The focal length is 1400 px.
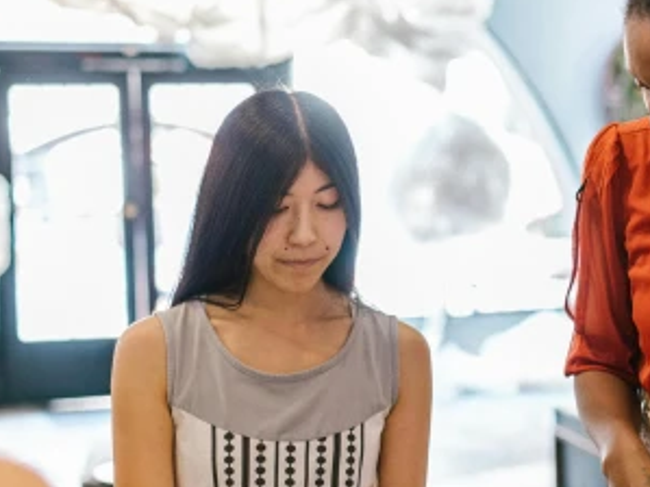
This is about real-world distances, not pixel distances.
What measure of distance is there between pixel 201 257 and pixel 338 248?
0.64 feet

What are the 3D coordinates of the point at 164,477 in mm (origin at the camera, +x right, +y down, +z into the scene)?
(-216, 316, 1904)

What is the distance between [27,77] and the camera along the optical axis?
31.7ft

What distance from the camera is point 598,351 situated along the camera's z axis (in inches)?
77.6

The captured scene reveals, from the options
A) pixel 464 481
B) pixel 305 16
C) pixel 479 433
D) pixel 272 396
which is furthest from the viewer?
pixel 479 433

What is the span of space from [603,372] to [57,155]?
26.9 feet

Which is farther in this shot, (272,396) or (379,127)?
(379,127)

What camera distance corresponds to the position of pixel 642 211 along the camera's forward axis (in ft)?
6.41

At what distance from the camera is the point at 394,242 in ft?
32.6

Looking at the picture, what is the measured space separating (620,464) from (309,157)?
1.93ft

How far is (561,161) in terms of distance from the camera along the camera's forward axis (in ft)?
32.3

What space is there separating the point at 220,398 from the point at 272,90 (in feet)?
1.44

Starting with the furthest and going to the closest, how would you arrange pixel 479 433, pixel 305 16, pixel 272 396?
pixel 479 433 > pixel 305 16 > pixel 272 396

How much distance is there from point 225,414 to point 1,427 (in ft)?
24.4

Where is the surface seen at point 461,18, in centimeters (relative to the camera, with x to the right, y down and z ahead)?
(45, -74, 466)

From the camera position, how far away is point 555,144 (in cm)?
981

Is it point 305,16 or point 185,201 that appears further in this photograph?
point 185,201

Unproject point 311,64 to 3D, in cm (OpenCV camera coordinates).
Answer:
(-8, -124, 981)

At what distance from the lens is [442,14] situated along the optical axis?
15.2ft

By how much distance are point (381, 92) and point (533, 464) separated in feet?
10.7

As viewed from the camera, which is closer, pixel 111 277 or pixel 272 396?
pixel 272 396

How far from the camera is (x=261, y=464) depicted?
1.94 metres

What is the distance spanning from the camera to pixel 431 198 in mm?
6120
